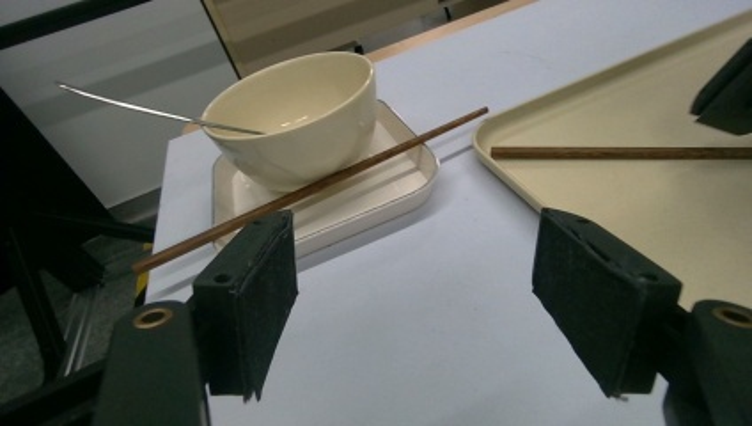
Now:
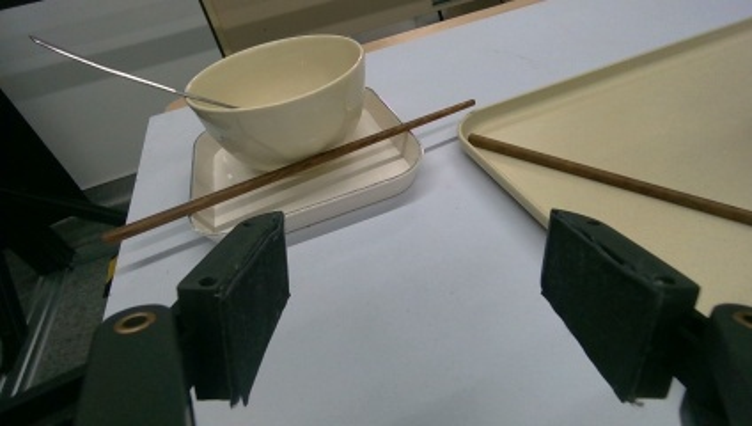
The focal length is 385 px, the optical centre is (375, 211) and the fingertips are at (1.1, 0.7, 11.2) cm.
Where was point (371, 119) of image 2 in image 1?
[385, 132]
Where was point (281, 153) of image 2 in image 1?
[298, 174]
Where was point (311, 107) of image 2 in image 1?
[324, 128]
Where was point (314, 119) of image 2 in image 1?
[329, 140]
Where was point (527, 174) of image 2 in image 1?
[544, 181]
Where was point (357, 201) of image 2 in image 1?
[376, 218]
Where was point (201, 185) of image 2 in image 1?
[222, 209]
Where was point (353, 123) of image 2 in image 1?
[368, 138]
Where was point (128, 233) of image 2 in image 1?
[156, 262]
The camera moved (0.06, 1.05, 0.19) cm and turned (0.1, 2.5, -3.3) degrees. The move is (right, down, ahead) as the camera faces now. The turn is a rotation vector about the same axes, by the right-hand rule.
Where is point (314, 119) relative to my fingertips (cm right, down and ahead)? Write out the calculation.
Same point in image 1: (329, 140)
Lens distortion: small
Without the rotation = (329, 140) rotated by (-0.1, -2.5, 3.3) degrees = (316, 137)
Disparity in y = 137 − 119 = 18 px
Pixels from centre = 137 − 211 = -74 px
Depth = (focal length × move down − pixels from centre × move ahead) ÷ disparity = (385 × 1.05 − (-74) × 0.19) ÷ 18 = (404.25 − (-14.06)) ÷ 18 = 418.31 ÷ 18 = 23.2 cm
Right of the camera = (x − centre x) × depth ÷ focal length = (314 − 375) × 23.2 ÷ 385 = -3.7 cm
Down from the camera = (y − centre y) × depth ÷ focal length = (119 − 211) × 23.2 ÷ 385 = -5.5 cm
From the fingertips = (right, down, depth) − fingertips = (-3.7, -5.5, 23.2) − (1.1, 0.7, 11.2) = (-4.8, -6.2, 12.0) cm
Between the fingers? no
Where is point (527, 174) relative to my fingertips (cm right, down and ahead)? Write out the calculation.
Same point in image 1: (544, 181)
Lens distortion: small
Without the rotation = (544, 181) rotated by (-0.1, -2.5, 3.3) degrees = (526, 191)
Disparity in y = 191 − 174 = 17 px
Pixels from centre = 191 − 211 = -20 px
Depth = (focal length × move down − pixels from centre × move ahead) ÷ disparity = (385 × 1.05 − (-20) × 0.19) ÷ 17 = (404.25 − (-3.8)) ÷ 17 = 408.05 ÷ 17 = 24.0 cm
Right of the camera = (x − centre x) × depth ÷ focal length = (527 − 375) × 24.0 ÷ 385 = 9.5 cm
Down from the camera = (y − centre y) × depth ÷ focal length = (174 − 211) × 24.0 ÷ 385 = -2.3 cm
From the fingertips = (right, down, depth) − fingertips = (9.5, -2.3, 24.0) − (1.1, 0.7, 11.2) = (8.4, -3.0, 12.8) cm
Between the fingers? no
